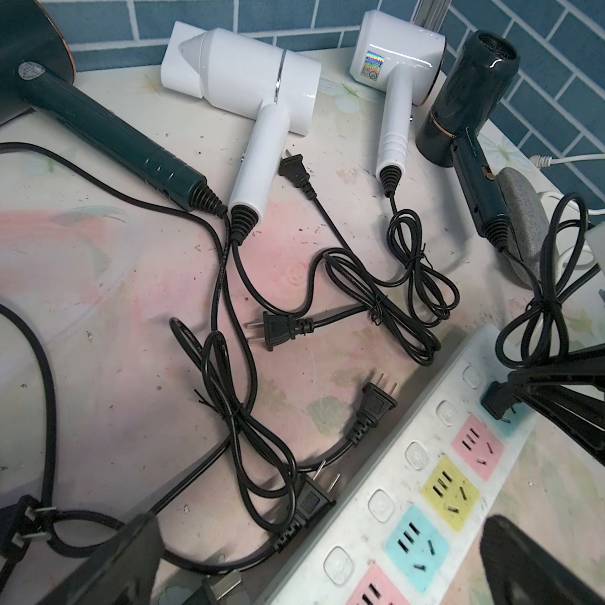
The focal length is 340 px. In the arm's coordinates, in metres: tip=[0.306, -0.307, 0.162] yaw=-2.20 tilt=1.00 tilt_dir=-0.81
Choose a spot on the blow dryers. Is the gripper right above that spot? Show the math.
Blow dryers: pixel (248, 78)
Going straight down, the gripper lands at: (263, 523)
Error right in the picture ≈ -0.050 m
Error up in the picture ≈ 0.352 m
Picture right, in the arm's axes = (cos(yaw), sin(yaw)) = (cos(-2.20), sin(-2.20)) = (-0.589, -0.808)
Picture up, in the arm's axes = (-sin(yaw), cos(yaw)) = (0.808, -0.589)
Move = error right × picture right + error up × picture up = -0.050 × (-0.589, -0.808) + 0.352 × (0.808, -0.589) = (0.314, -0.167) m
Target = tip + move = (0.306, -0.307) + (0.314, -0.167) = (0.620, -0.474) m
Length of the move = √(0.314² + (-0.167)²) = 0.356 m
Lined up (within 0.02 m)? 0.356 ≥ 0.02, so no
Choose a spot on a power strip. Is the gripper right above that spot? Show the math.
Power strip: pixel (394, 482)
Going straight down, the gripper lands at: (263, 523)
Error right in the picture ≈ 0.081 m
Error up in the picture ≈ 0.022 m
Picture right, in the arm's axes = (cos(yaw), sin(yaw)) = (cos(-2.20), sin(-2.20)) = (-0.589, -0.808)
Picture up, in the arm's axes = (-sin(yaw), cos(yaw)) = (0.808, -0.589)
Move = error right × picture right + error up × picture up = 0.081 × (-0.589, -0.808) + 0.022 × (0.808, -0.589) = (-0.030, -0.078) m
Target = tip + move = (0.306, -0.307) + (-0.030, -0.078) = (0.276, -0.385) m
Length of the move = √((-0.030)² + (-0.078)²) = 0.084 m
Lined up (within 0.02 m)? 0.084 ≥ 0.02, so no
